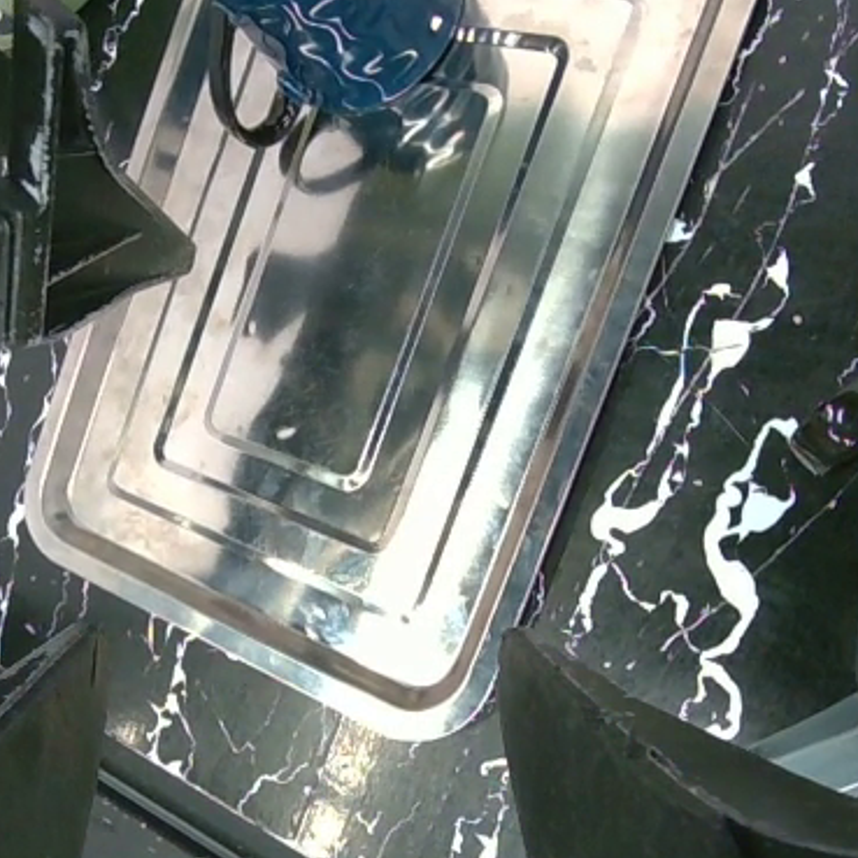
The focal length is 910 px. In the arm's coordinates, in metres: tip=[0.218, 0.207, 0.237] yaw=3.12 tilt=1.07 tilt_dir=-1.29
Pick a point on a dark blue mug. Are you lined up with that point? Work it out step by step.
Dark blue mug: at (352, 29)
Spot straight below the gripper: (586, 638)
Gap right in the image ≈ -0.065 m
Gap up in the image ≈ 0.234 m
Image right, in the arm's axes = (cos(yaw), sin(yaw)) = (cos(3.12), sin(3.12)) = (-1.000, 0.022)
Image up, in the arm's axes = (-sin(yaw), cos(yaw)) = (-0.022, -1.000)
Move = gap right × image right + gap up × image up = -0.065 × (-1.000, 0.022) + 0.234 × (-0.022, -1.000) = (0.060, -0.235) m
Target = tip + move = (0.218, 0.207) + (0.060, -0.235) = (0.278, -0.028) m
Length of the move = √(0.060² + (-0.235)²) = 0.243 m
Lined up (within 0.02 m)? 0.243 ≥ 0.02, so no
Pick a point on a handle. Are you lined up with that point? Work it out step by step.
Handle: at (273, 131)
Spot straight below the gripper: (586, 638)
Gap right in the image ≈ -0.126 m
Gap up in the image ≈ 0.230 m
Image right, in the arm's axes = (cos(yaw), sin(yaw)) = (cos(3.12), sin(3.12)) = (-1.000, 0.022)
Image up, in the arm's axes = (-sin(yaw), cos(yaw)) = (-0.022, -1.000)
Move = gap right × image right + gap up × image up = -0.126 × (-1.000, 0.022) + 0.230 × (-0.022, -1.000) = (0.121, -0.233) m
Target = tip + move = (0.218, 0.207) + (0.121, -0.233) = (0.339, -0.026) m
Length of the move = √(0.121² + (-0.233)²) = 0.263 m
Lined up (within 0.02 m)? 0.263 ≥ 0.02, so no
